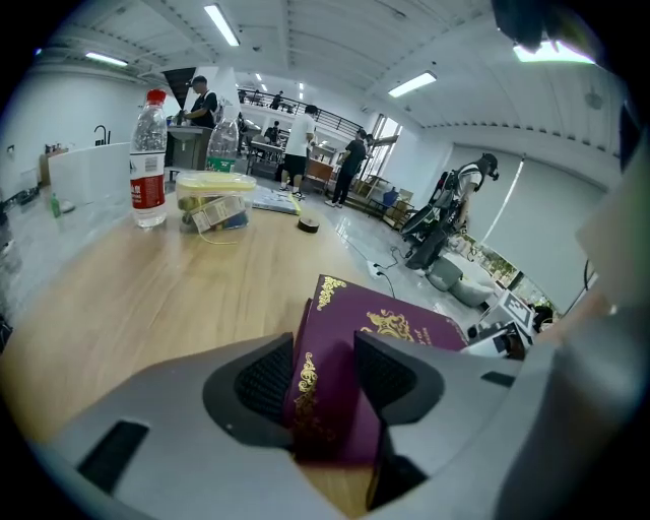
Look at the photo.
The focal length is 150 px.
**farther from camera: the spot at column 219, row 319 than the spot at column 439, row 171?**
No.

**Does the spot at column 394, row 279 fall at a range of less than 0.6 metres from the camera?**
No.

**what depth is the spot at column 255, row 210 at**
About 0.36 metres.

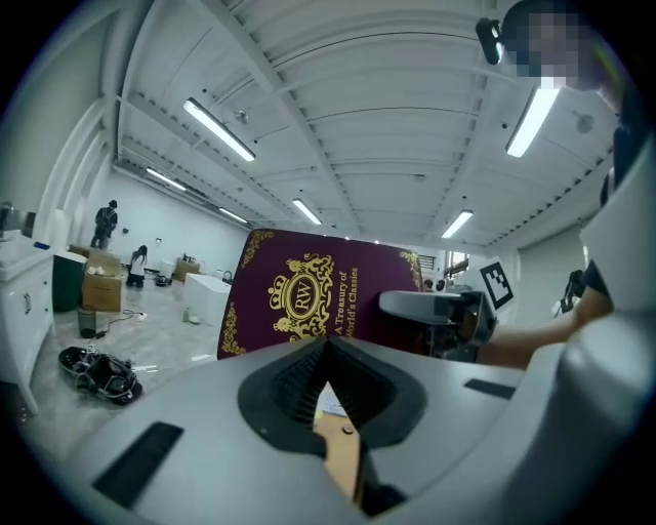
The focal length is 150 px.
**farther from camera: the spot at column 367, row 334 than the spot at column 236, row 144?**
No.

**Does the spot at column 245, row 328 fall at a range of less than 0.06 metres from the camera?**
No.

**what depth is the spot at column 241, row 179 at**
About 2.74 metres.

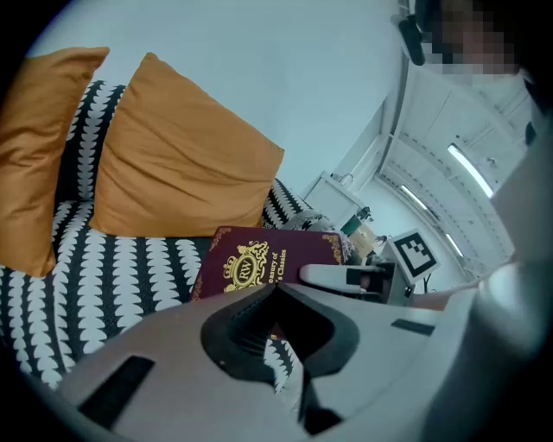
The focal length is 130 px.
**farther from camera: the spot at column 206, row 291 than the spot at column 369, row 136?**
No.

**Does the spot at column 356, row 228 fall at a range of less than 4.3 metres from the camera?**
Yes.

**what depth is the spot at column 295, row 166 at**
About 0.89 metres.

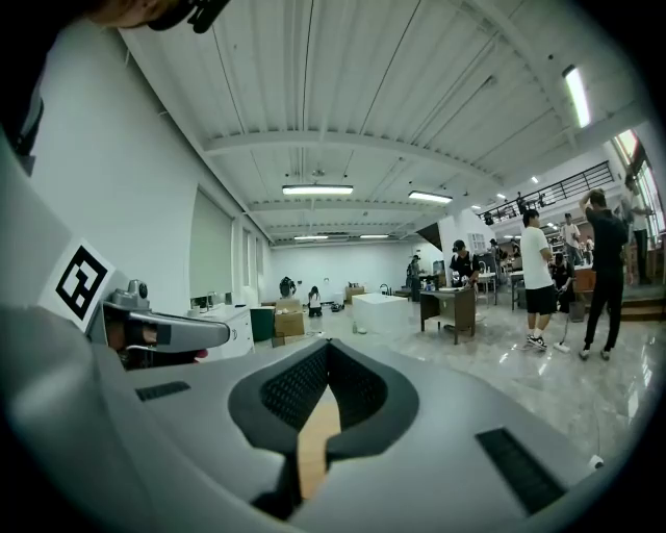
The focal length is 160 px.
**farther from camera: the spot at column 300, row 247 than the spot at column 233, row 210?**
Yes.

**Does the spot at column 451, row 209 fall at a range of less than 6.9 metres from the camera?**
Yes.

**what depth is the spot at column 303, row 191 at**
About 2.41 metres.

